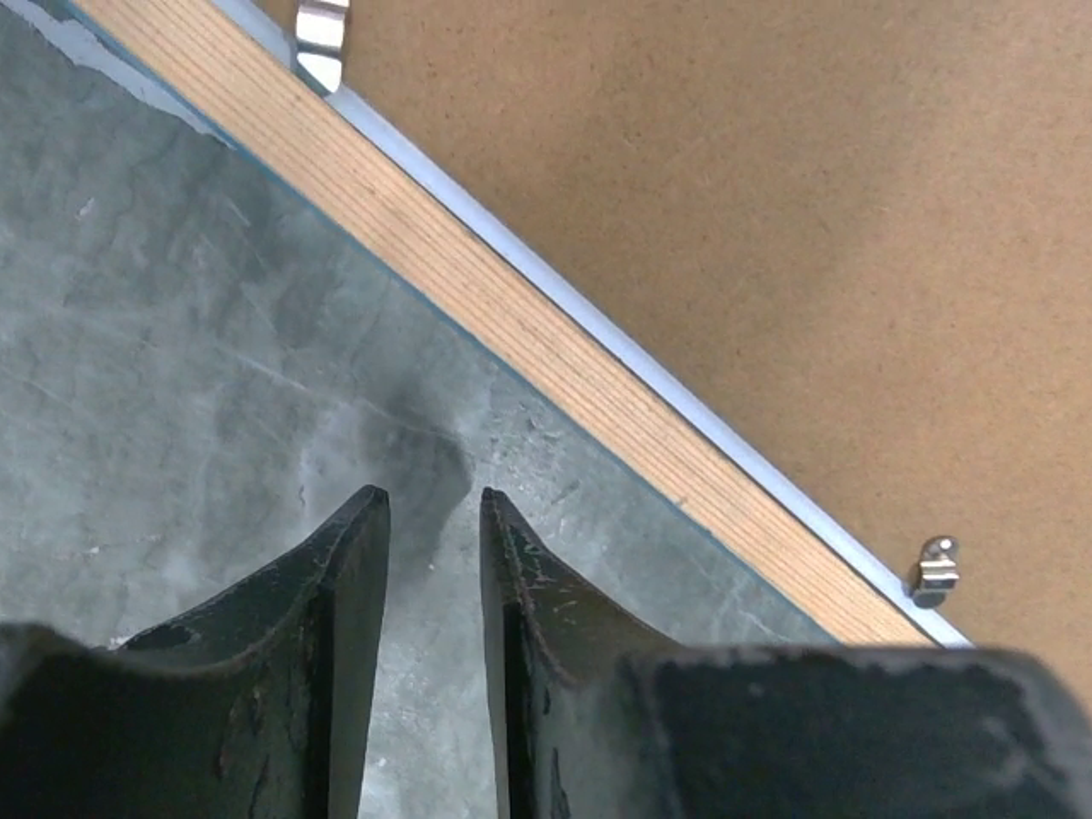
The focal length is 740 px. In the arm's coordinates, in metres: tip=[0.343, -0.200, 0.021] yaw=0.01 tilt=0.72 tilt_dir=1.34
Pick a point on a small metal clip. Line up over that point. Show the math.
Small metal clip: at (934, 572)
Spot straight below the gripper: (423, 485)
Gap right in the picture ≈ 0.137 m
Gap up in the picture ≈ -0.030 m
Picture right, in the arm's axes = (cos(yaw), sin(yaw)) = (cos(0.01), sin(0.01)) = (1.000, 0.010)
Picture up, in the arm's axes = (-sin(yaw), cos(yaw)) = (-0.010, 1.000)
Move = gap right × picture right + gap up × picture up = 0.137 × (1.000, 0.010) + (-0.030) × (-0.010, 1.000) = (0.137, -0.029) m
Goal = tip + move = (0.343, -0.200) + (0.137, -0.029) = (0.480, -0.229) m
Distance to move = √(0.137² + (-0.029)²) = 0.140 m
Lined up before moving (within 0.02 m)? 0.140 ≥ 0.02, so no
